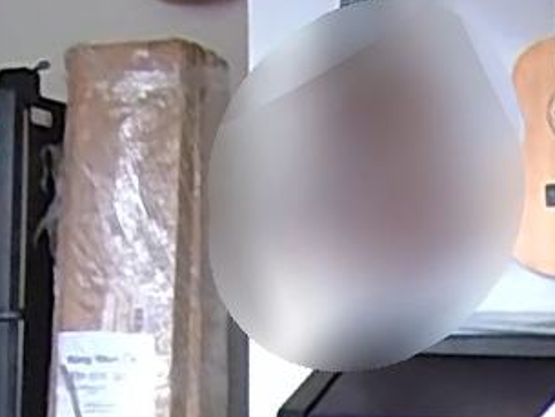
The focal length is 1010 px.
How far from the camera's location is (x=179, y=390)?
186.9 cm

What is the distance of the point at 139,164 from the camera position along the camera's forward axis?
1.899 m

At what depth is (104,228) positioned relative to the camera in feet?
6.314

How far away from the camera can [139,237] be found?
1.886 meters

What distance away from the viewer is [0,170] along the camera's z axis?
193.4cm

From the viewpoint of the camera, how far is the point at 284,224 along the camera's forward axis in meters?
1.342

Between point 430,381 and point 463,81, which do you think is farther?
point 463,81

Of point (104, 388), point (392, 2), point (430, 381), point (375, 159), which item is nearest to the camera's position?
point (430, 381)

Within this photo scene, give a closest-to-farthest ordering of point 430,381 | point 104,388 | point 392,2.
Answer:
point 430,381
point 392,2
point 104,388

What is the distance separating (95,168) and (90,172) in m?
0.013

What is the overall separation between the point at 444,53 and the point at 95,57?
2.793ft

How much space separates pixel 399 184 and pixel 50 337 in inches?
33.22

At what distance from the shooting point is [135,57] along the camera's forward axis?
1926 millimetres

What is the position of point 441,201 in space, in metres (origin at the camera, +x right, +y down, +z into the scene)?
(0.236, -0.011, 1.458)

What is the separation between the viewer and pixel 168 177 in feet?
6.220

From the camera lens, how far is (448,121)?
1395mm

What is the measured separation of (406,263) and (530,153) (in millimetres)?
410

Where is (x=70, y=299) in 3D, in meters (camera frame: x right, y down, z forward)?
(-0.388, 0.169, 1.917)

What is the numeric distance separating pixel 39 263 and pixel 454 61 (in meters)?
0.963

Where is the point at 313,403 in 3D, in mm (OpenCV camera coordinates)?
(33, 176, 926)

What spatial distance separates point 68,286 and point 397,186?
78.4 centimetres

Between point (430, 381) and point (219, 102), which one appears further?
point (219, 102)

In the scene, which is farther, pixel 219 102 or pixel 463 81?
pixel 219 102
